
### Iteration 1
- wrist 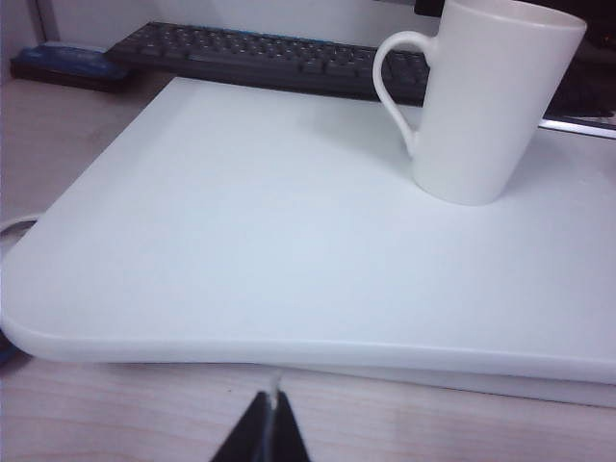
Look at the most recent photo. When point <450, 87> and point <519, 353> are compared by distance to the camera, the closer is point <519, 353>.

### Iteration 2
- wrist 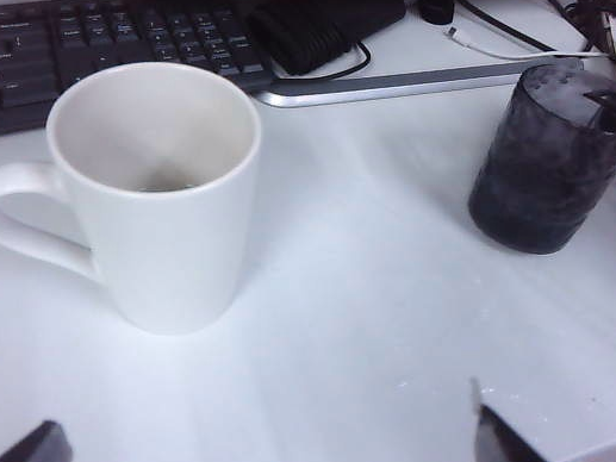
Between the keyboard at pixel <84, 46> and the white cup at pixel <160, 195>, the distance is 25.5 cm.
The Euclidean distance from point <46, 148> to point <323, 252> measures 20.1 cm.
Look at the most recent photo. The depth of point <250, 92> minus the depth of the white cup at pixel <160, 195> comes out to 21.2 cm.
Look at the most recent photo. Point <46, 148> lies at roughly 37.0 cm from the camera.
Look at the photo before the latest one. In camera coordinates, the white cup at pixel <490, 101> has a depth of 26.8 cm.
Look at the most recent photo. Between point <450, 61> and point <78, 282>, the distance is 36.5 cm.
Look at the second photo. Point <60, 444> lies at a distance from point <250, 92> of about 34.8 cm.
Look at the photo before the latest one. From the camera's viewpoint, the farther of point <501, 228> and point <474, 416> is point <501, 228>.
